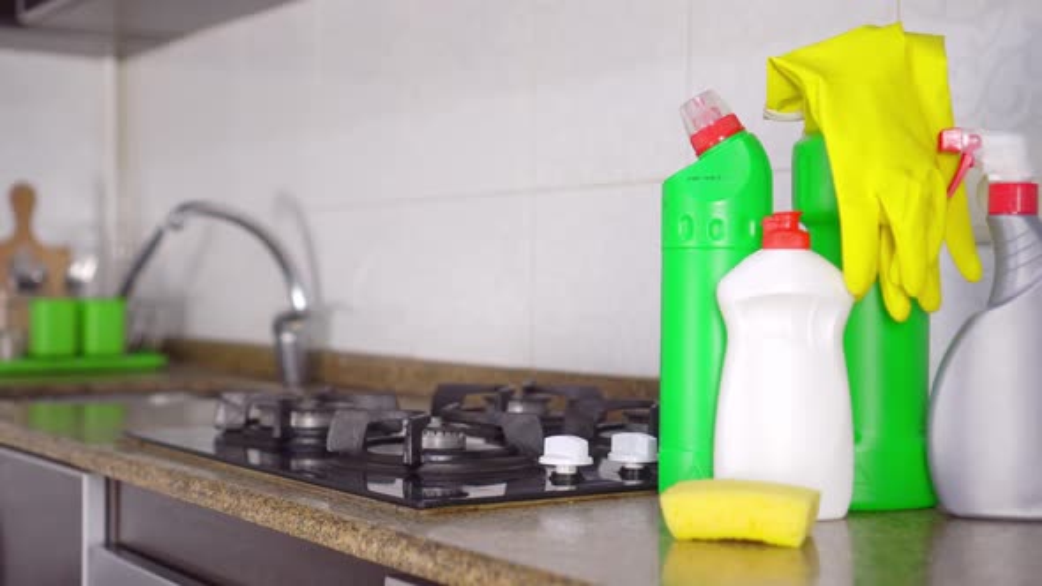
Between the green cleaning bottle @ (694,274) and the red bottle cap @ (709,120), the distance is 11 cm.
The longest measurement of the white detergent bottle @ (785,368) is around 20 cm.
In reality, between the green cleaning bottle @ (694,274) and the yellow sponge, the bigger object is the green cleaning bottle.
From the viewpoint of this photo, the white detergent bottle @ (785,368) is 142 cm away.
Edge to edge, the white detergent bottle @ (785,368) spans 8 cm.
